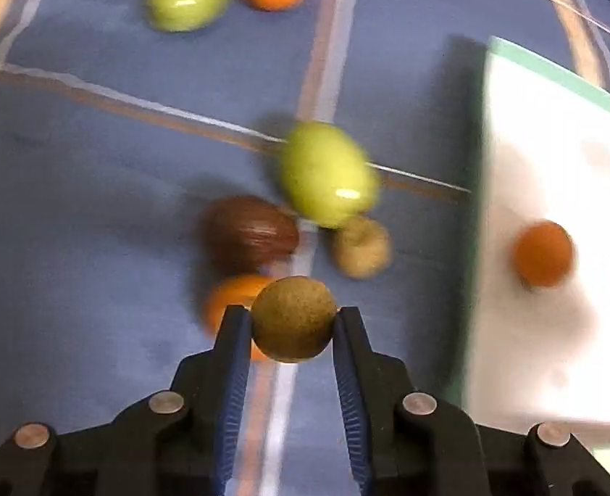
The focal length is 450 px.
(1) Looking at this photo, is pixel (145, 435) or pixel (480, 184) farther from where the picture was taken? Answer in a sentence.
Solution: The more distant is pixel (480, 184).
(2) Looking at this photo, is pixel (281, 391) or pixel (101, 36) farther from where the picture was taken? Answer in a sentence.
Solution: The more distant is pixel (101, 36).
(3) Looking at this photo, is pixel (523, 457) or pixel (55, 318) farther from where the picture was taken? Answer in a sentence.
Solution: The more distant is pixel (55, 318).
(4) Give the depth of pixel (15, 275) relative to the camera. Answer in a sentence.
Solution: That's 177 mm.
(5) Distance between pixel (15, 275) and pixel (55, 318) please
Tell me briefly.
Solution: Roughly 30 mm in a straight line.
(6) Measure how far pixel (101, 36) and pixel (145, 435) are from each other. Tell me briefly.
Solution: roughly 235 mm
